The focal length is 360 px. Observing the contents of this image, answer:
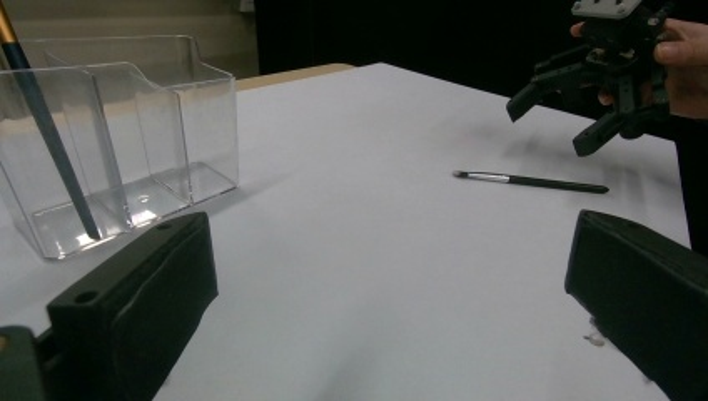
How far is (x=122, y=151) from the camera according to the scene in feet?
0.655

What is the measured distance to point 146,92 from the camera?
0.196 meters

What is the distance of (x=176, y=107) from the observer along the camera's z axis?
0.699ft

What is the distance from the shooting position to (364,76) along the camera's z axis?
630 mm

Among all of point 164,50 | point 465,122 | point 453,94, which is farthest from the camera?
point 453,94

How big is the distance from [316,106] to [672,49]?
0.358 meters

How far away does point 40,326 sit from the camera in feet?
0.544

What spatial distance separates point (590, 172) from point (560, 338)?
0.853 ft

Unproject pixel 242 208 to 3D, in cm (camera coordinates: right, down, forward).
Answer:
(-8.2, 0.6, 26.5)

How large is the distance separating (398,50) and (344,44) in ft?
0.852

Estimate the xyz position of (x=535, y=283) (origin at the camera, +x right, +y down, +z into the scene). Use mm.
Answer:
(117, 54, 234)

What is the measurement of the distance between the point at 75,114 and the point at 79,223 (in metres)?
0.061

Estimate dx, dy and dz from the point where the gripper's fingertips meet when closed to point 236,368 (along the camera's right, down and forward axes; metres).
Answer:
(-0.063, 0.068, 0.048)

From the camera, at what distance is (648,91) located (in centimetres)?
31.7

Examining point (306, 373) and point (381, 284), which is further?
point (381, 284)

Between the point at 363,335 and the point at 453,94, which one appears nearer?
the point at 363,335

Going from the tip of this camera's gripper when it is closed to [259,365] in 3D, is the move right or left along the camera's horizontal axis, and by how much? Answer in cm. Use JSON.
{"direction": "left", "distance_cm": 5.3}

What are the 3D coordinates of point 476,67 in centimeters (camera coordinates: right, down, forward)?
(40.6, -44.1, 120.0)

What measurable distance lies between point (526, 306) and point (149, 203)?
0.789 ft

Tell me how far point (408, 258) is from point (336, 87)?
1.237 ft

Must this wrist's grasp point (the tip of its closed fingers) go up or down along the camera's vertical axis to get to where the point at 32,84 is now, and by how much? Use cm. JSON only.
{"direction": "up", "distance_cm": 5.8}

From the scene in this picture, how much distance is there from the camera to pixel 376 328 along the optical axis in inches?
7.47

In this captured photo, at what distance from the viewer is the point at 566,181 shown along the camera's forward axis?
369mm

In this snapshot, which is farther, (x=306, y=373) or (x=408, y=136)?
(x=408, y=136)

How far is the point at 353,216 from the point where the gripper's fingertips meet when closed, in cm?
15.9

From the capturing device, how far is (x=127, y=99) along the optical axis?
0.190 metres

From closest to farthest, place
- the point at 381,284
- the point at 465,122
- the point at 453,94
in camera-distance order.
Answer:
1. the point at 381,284
2. the point at 465,122
3. the point at 453,94
